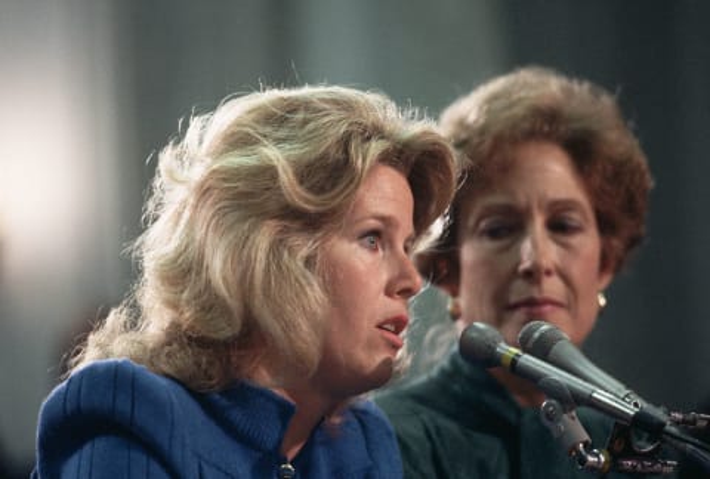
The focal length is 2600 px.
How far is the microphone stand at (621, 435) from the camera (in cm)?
408.6
